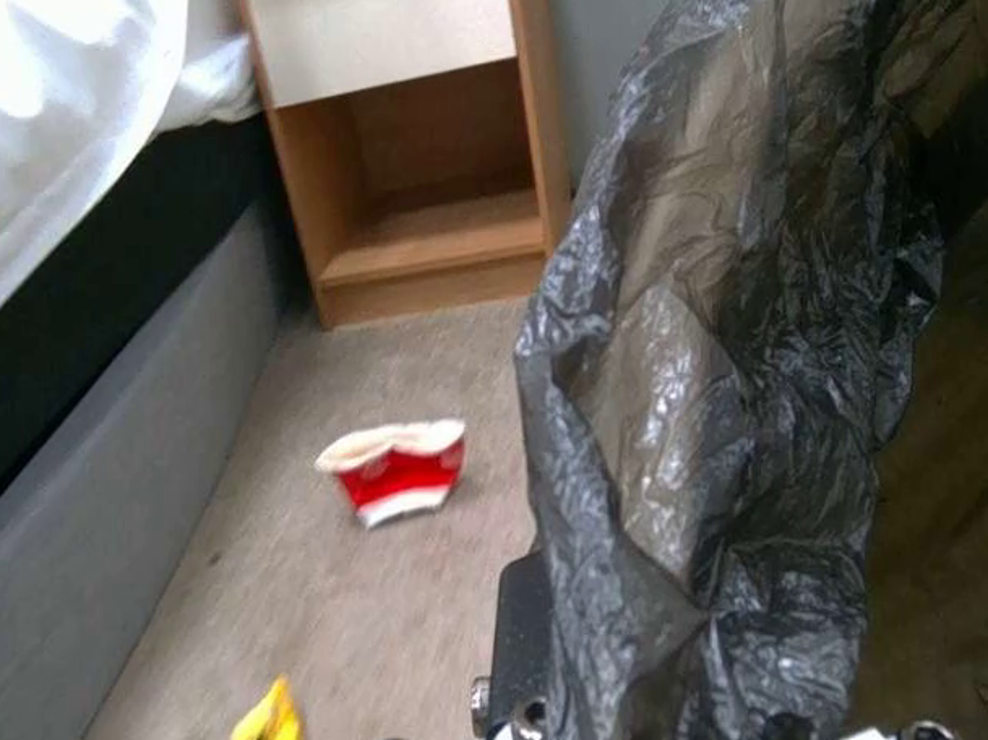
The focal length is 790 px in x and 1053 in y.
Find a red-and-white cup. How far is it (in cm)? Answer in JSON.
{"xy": [393, 471], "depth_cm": 88.3}
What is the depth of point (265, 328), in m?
1.086
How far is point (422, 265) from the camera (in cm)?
118.5
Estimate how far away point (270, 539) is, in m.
0.869
